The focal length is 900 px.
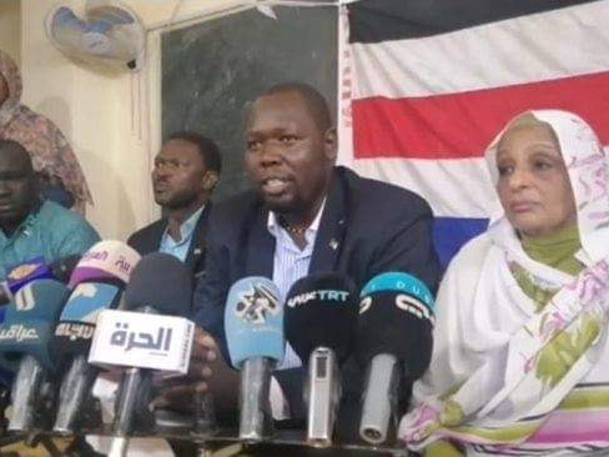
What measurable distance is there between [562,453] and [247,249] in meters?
0.66

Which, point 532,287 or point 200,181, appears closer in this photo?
point 532,287

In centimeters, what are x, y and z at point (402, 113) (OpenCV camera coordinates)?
(27, -32, 254)

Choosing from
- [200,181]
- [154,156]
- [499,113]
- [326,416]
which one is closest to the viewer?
[326,416]

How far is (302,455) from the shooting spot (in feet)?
4.74

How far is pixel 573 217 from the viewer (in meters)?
1.53

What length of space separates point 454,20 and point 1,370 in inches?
60.1

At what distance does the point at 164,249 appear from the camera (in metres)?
2.63

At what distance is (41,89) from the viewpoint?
3565 millimetres

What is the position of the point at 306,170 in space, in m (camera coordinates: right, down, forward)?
(0.00, -0.11, 1.65)

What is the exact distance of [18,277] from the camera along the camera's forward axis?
1.58 m

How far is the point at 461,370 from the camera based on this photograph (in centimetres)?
157

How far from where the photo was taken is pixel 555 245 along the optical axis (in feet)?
5.05

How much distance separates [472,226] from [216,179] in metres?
0.85

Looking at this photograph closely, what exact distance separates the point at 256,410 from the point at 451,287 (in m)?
0.60

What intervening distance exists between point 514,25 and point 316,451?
135 cm

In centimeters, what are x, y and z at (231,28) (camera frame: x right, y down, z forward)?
(-26, -70, 316)

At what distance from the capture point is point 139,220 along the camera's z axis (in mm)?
3454

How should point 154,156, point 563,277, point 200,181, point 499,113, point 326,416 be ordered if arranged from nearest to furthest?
point 326,416 → point 563,277 → point 499,113 → point 200,181 → point 154,156

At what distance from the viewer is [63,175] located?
3.09 metres

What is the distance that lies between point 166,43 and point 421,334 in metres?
2.44

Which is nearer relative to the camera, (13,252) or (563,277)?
(563,277)

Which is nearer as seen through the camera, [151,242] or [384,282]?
[384,282]
